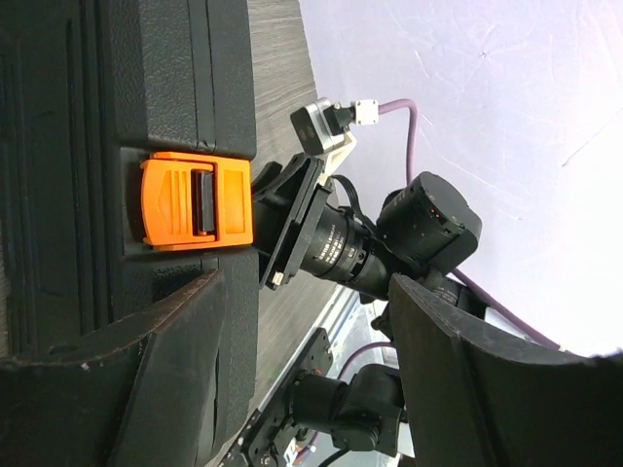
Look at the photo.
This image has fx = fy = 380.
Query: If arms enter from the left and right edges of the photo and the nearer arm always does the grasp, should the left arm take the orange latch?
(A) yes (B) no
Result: (A)
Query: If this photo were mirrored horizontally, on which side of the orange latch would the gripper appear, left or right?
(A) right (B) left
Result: (B)
